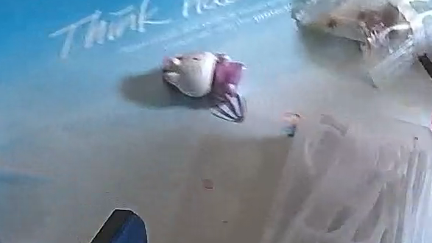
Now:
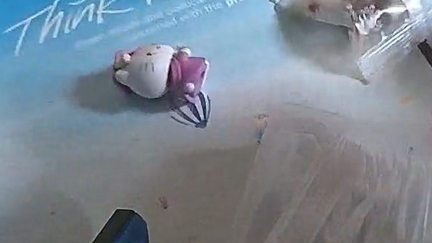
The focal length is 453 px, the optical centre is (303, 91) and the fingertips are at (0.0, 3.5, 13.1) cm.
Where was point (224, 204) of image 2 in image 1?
[262, 184]
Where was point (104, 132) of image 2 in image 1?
[153, 124]
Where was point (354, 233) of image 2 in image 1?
[371, 207]
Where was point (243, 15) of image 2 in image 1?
[269, 28]
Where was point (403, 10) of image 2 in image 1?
[407, 28]
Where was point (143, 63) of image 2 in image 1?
[191, 67]
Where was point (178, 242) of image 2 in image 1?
[222, 217]
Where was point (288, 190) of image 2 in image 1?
[316, 173]
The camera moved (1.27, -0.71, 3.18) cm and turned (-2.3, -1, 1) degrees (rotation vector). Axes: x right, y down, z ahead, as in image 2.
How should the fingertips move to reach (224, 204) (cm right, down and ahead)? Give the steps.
Same point in image 1: (262, 184)
Lens distortion: small
Without the rotation = (262, 184) rotated by (2.3, 1, -1) degrees = (272, 166)
Parallax in x = 272 - 224 = 48 px
Pixels from centre = 272 - 303 = -31 px
Depth = (focal length · move right - pixels from centre · move ahead) / parallax = (453 · 1.27 - (-31) · 3.18) / 48 = (575.31 - (-98.58)) / 48 = 673.89 / 48 = 14.0 cm
Right of the camera = (x - centre x) · depth / focal length = (224 - 303) · 14.0 / 453 = -2.4 cm
Down from the camera = (y - centre y) · depth / focal length = (204 - 91) · 14.0 / 453 = 3.5 cm
From the fingertips = (right, down, depth) - fingertips = (-2.4, 3.5, 14.0) - (0.0, 3.5, 13.1) = (-2.4, 0.0, 0.9) cm
Between the fingers? maybe
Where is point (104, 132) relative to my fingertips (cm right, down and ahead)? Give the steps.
Same point in image 1: (153, 124)
Lens distortion: too large to triangulate
Estimated depth ≈ 15.5 cm
Right of the camera ≈ -7.3 cm
Down from the camera ≈ 1.5 cm
From the fingertips = (right, down, depth) - fingertips = (-7.3, 1.5, 15.5) - (0.0, 3.5, 13.1) = (-7.3, -2.0, 2.4) cm
Between the fingers? no
